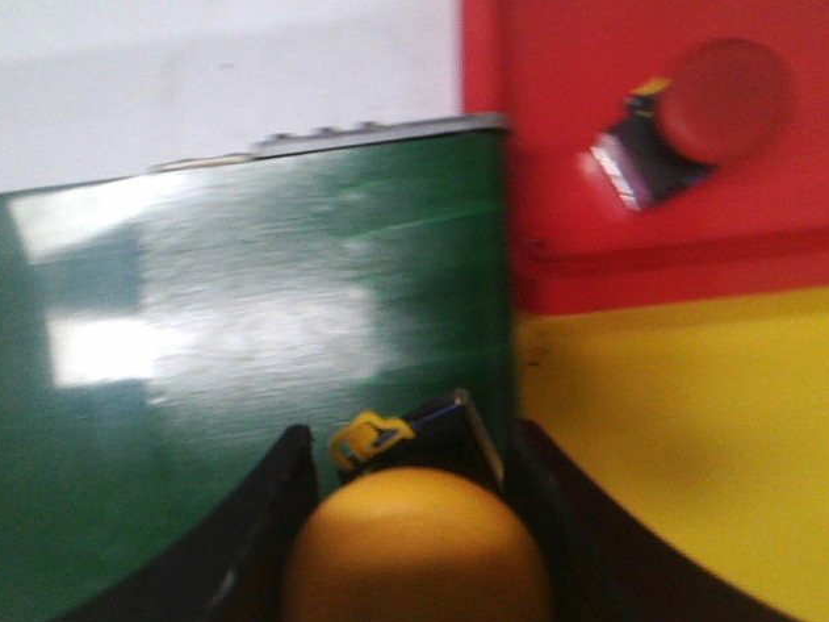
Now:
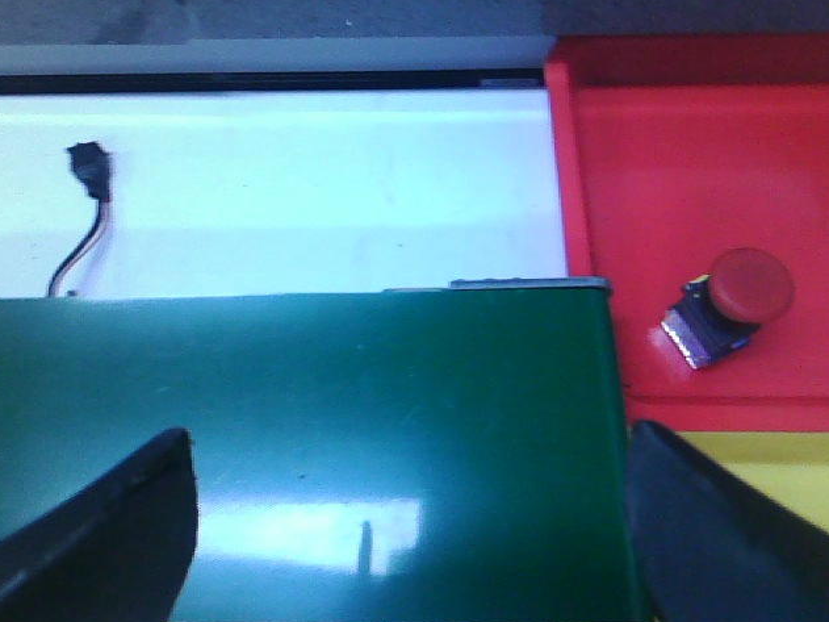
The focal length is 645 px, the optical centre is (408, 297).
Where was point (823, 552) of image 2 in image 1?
on the gripper
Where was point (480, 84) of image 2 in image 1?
out of view
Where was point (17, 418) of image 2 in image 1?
out of view
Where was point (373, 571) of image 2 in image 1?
hidden
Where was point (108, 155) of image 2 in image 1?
out of view
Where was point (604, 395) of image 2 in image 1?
[485, 296]
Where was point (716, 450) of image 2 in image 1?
[651, 320]
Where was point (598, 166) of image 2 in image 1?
out of view
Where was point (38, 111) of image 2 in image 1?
out of view
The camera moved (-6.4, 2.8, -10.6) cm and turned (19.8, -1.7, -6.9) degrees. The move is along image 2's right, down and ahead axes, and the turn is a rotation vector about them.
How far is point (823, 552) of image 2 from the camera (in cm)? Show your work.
In image 1: it moves with the camera, so can't triangulate
Estimated depth: about 7.3 cm
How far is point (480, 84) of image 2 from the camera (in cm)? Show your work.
In image 1: out of view, so can't triangulate
Estimated depth: about 45.0 cm
